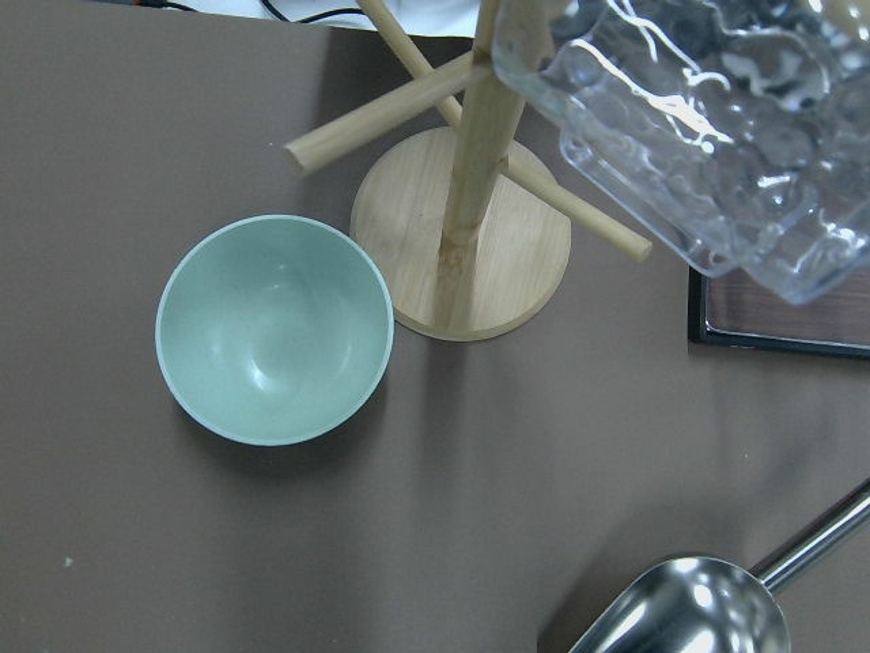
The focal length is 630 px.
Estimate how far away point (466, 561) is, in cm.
39.5
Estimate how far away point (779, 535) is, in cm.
40.8
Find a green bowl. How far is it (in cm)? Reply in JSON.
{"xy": [273, 332], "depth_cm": 40.5}
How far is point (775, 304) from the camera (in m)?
0.429
